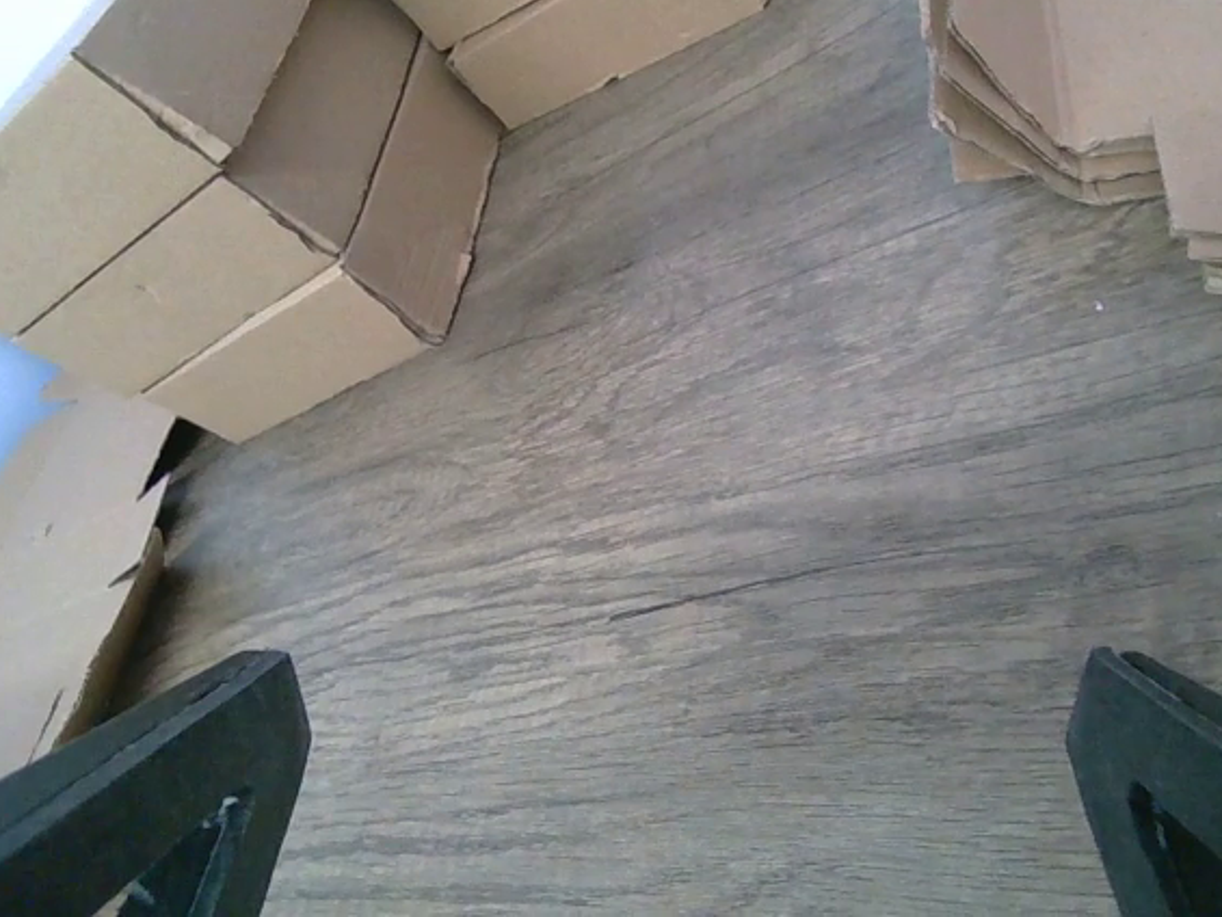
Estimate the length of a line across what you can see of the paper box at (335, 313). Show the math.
Physical span ≈ 24.4 cm
Edges: (236, 440), (490, 116)
Span in the image = sqrt((490 - 236)^2 + (440 - 116)^2) = 412 px
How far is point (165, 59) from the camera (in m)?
0.331
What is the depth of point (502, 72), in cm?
46.9
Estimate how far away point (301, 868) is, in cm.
29.2
